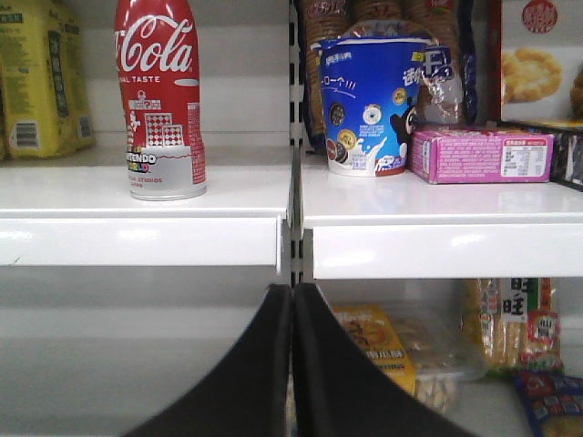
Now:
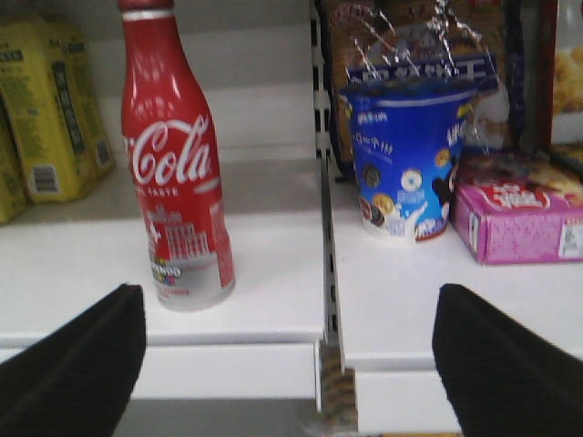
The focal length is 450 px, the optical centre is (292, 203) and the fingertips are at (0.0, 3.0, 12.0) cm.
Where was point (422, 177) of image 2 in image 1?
[381, 112]
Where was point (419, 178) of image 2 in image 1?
[379, 113]
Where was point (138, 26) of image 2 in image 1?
out of view
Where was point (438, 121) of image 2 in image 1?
[395, 59]
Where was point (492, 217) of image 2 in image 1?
[441, 138]
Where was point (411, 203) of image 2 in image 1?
[371, 137]
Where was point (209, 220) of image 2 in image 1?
[186, 115]
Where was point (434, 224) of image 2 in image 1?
[393, 161]
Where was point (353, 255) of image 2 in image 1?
[318, 182]
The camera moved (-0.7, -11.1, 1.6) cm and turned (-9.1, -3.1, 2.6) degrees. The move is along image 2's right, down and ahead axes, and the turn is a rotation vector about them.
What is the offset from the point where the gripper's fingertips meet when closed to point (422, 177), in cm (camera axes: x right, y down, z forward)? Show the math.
Match in image 1: (381, 112)
Lens distortion: small
Corrected for the turn = (381, 112) rotated by (9.1, 3.1, -2.6) degrees = (405, 28)
Shift in y = 28 - 177 = -149 px
Pixels from centre = 28 - 203 = -175 px
Depth = (focal length * move down - pixels from centre * move ahead) / shift = (450 * (-11.1) - (-175) * 1.6) / (-149) = (-4995 - (-280)) / (-149) = -4715 / (-149) = 31.6 cm
Right of the camera = (x - centre x) * depth / focal length = (422 - 292) * 31.6 / 450 = 9.1 cm
Down from the camera = (y - centre y) * depth / focal length = (177 - 203) * 31.6 / 450 = -1.8 cm
From the fingertips = (right, down, depth) - fingertips = (9.1, -1.8, 31.6) - (0.0, 3.0, 12.0) = (9.1, -4.8, 19.6) cm
If I closed now, would that point be between the fingertips? no
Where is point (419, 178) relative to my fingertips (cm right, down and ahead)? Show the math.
Match in image 1: (379, 113)
Lens distortion: small
Corrected for the turn = (379, 113) rotated by (9.1, 3.1, -2.6) degrees = (403, 29)
Shift in y = 29 - 178 = -149 px
Pixels from centre = 29 - 203 = -174 px
Depth = (focal length * move down - pixels from centre * move ahead) / shift = (450 * (-11.1) - (-174) * 1.6) / (-149) = (-4995 - (-278.4)) / (-149) = -4716.6 / (-149) = 31.7 cm
Right of the camera = (x - centre x) * depth / focal length = (419 - 292) * 31.7 / 450 = 8.9 cm
Down from the camera = (y - centre y) * depth / focal length = (178 - 203) * 31.7 / 450 = -1.8 cm
From the fingertips = (right, down, depth) - fingertips = (8.9, -1.8, 31.7) - (0.0, 3.0, 12.0) = (8.9, -4.8, 19.7) cm
If I closed now, would that point be between the fingertips? no
